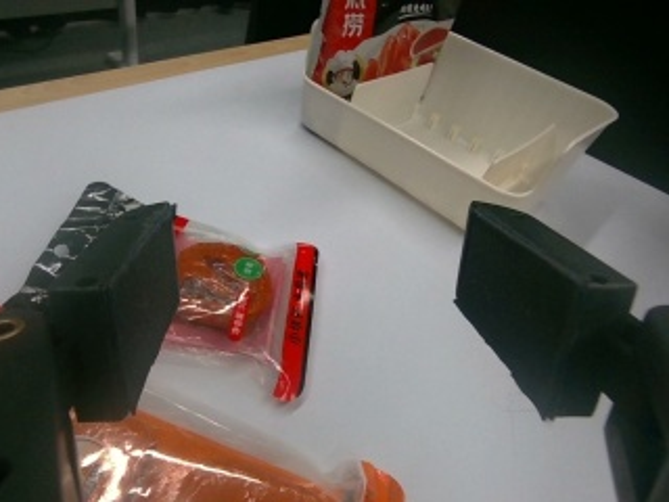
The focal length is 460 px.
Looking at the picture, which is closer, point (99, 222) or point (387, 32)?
point (99, 222)

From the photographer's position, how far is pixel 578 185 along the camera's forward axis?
1.578 ft

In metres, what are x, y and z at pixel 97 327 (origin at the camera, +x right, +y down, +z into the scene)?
(-0.039, 0.012, 0.071)

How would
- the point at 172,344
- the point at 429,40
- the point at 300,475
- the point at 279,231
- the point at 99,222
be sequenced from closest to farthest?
the point at 300,475, the point at 172,344, the point at 99,222, the point at 279,231, the point at 429,40

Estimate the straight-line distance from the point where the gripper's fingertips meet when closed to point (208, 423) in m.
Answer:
0.147

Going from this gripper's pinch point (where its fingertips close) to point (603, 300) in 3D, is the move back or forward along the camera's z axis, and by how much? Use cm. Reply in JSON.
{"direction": "back", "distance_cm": 3.1}

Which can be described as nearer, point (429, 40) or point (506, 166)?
point (506, 166)

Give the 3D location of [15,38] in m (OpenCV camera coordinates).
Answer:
(-1.330, -0.888, 1.765)

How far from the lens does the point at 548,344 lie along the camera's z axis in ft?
0.276

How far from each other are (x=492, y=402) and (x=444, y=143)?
28.4 cm

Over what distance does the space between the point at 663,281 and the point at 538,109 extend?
175 mm

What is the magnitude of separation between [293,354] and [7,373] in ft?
0.622

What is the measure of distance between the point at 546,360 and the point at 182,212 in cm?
27.7

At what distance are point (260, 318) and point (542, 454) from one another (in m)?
0.167

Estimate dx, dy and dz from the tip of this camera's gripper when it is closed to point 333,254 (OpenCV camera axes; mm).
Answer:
(4, 7, 214)

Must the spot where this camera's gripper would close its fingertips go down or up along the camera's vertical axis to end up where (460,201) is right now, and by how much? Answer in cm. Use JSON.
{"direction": "up", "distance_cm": 3.3}

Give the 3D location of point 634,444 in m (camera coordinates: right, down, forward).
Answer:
(0.045, 0.029, 0.072)

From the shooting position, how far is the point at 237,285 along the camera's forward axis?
0.253 m

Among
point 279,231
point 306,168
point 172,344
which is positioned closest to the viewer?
point 172,344

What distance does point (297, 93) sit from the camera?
495 millimetres

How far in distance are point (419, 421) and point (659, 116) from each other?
0.478 m

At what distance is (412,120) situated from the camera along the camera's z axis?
48.6 cm

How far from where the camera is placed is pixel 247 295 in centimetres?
25.0

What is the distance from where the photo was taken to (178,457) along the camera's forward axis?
7.59 inches

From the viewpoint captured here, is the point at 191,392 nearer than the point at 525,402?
Yes

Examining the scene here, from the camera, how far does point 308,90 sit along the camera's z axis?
40.2 cm

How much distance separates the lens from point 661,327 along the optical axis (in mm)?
73
